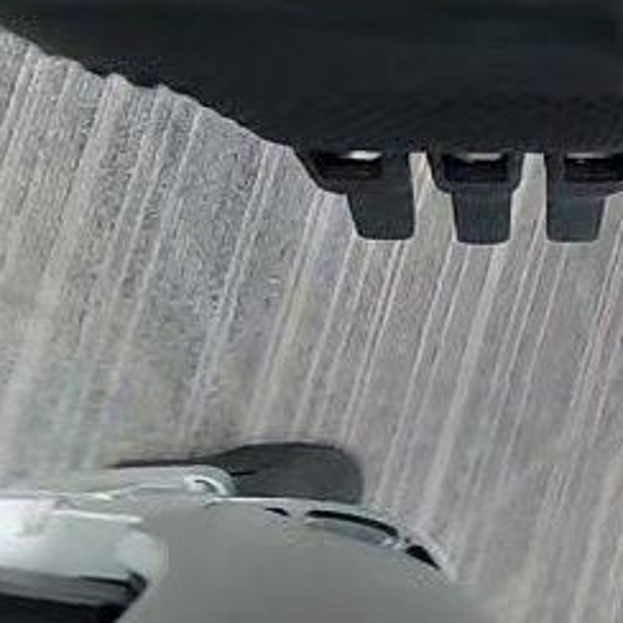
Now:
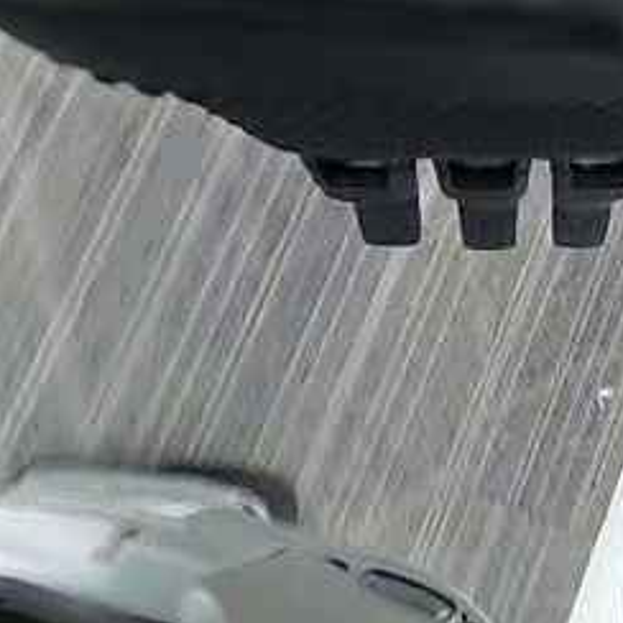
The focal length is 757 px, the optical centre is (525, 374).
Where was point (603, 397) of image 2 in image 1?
out of view
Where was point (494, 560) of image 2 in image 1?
[612, 532]
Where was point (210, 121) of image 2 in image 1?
hidden
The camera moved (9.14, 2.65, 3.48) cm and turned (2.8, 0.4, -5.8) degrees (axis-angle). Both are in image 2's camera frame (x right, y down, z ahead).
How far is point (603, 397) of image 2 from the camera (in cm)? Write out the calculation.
Same point in image 1: out of view, so can't triangulate
Depth by eye ≈ 73.2 cm
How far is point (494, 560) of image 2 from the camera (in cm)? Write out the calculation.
Same point in image 1: (612, 532)
Lens distortion: small
Without the rotation = (612, 532) rotated by (-2.8, -0.4, 5.8) degrees = (589, 579)
Parallax in x = 589 - 494 = 95 px
Pixels from centre = 589 - 525 = 64 px
Depth = (focal length · move right - pixels from centre · move ahead) / parallax = (757 · 9.14 - 64 · 3.48) / 95 = (6918.98 - 222.72) / 95 = 6696.26 / 95 = 70.5 cm
